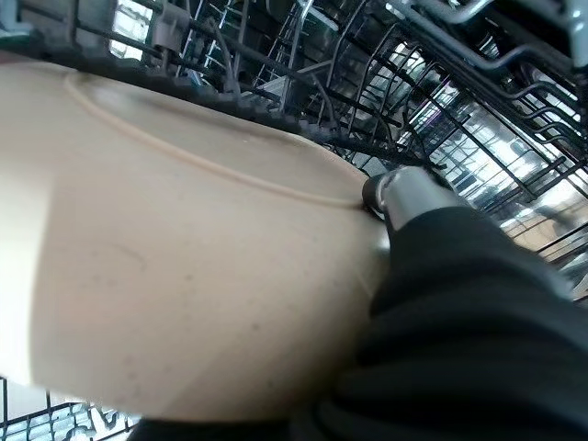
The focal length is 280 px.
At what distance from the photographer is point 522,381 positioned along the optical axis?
0.127 feet

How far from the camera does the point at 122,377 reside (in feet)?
0.18

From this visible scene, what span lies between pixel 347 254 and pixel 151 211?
0.164 ft

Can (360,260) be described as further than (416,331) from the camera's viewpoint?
Yes

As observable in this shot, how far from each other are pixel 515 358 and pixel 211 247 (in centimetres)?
5.6

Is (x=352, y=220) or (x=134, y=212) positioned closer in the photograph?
(x=134, y=212)

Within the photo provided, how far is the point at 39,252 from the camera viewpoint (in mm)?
54

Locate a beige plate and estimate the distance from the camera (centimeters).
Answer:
(184, 258), 6.0 centimeters

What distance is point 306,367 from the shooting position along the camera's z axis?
0.209 feet

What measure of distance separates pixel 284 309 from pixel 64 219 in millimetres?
48

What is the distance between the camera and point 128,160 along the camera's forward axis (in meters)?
0.07

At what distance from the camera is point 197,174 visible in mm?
73

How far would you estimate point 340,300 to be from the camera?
0.07 metres

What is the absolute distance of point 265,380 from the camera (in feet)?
0.20

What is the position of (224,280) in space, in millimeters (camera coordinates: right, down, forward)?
(-14, 12, 61)

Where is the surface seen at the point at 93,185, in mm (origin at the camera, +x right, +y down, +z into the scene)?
(-42, -8, 60)

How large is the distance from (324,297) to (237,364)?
2.4 cm

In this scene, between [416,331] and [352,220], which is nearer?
[416,331]
